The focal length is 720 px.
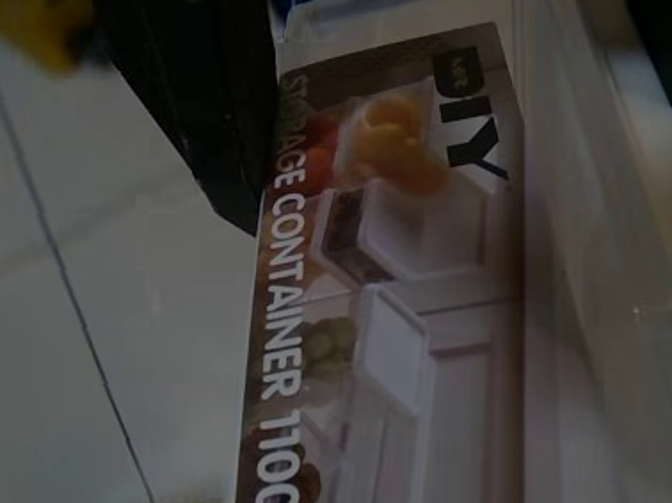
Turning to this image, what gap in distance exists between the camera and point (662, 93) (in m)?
0.075

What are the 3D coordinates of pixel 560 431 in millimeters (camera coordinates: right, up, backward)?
(24, -19, -74)

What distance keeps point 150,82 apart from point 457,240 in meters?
0.039

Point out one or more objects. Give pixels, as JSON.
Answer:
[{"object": "clear storage container", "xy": [484, 352]}]

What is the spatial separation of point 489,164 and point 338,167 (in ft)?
0.064

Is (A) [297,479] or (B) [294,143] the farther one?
(B) [294,143]

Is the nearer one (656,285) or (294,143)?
(656,285)

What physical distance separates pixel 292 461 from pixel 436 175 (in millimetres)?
41

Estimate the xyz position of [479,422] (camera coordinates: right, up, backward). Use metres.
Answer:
(0.015, -0.018, -0.075)

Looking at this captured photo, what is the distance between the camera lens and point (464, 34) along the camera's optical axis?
11.1 cm

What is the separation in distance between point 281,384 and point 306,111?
45 mm

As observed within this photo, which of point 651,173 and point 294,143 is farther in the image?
point 294,143

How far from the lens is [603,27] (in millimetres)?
84

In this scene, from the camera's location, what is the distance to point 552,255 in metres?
0.083

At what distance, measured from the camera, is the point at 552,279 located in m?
0.082

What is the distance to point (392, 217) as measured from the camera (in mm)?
89

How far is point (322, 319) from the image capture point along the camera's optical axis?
8.2cm

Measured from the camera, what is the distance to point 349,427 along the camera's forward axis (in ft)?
0.247
